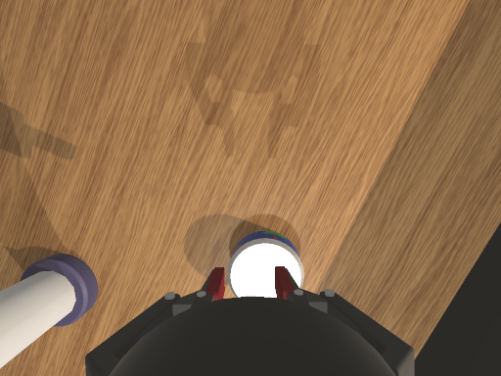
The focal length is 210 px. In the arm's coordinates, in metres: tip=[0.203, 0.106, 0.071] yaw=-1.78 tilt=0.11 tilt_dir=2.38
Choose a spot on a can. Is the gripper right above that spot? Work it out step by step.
Can: pixel (261, 263)
Going straight down, the gripper lands at: (255, 225)
Error right in the image ≈ 0.008 m
Error up in the image ≈ -0.032 m
Image right, in the arm's axes = (cos(yaw), sin(yaw)) = (cos(-1.78), sin(-1.78)) = (-0.208, -0.978)
Image up, in the arm's axes = (-sin(yaw), cos(yaw)) = (0.978, -0.208)
Move = error right * image right + error up * image up = 0.008 * (-0.208, -0.978) + (-0.032) * (0.978, -0.208) = (-0.033, -0.001) m
Goal = tip + move = (0.203, 0.106) + (-0.033, -0.001) = (0.170, 0.105) m
Length of the move = sqrt((-0.033)^2 + (-0.001)^2) = 0.033 m
Lined up (within 0.02 m)? 0.033 >= 0.02, so no
